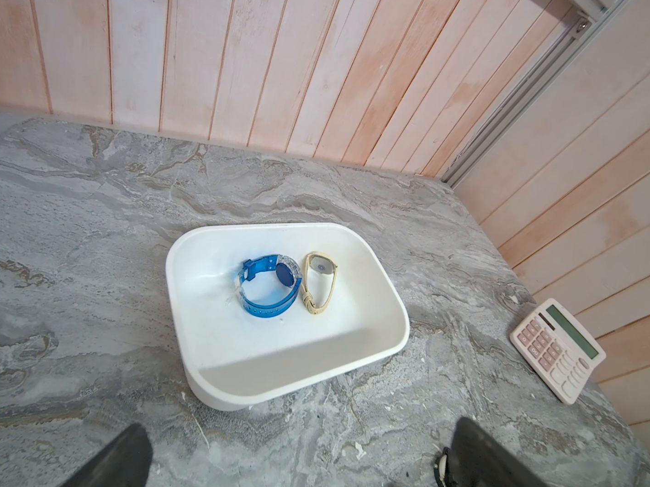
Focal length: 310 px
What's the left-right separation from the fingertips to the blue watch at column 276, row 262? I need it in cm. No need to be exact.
left: 3

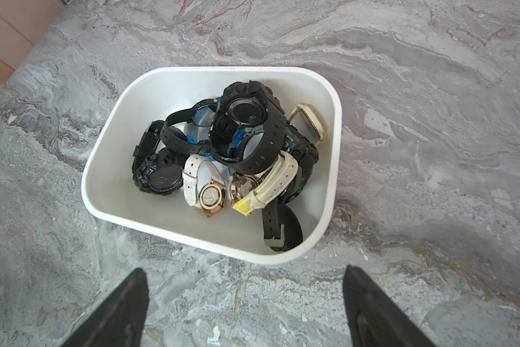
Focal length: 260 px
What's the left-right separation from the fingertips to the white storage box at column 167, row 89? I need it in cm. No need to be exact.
left: 10

